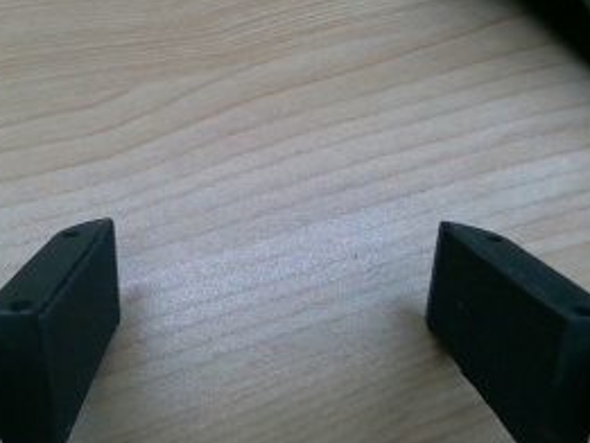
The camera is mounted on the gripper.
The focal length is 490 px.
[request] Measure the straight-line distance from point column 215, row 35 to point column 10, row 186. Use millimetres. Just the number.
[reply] 77
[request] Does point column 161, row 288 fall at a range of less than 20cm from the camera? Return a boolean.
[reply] True
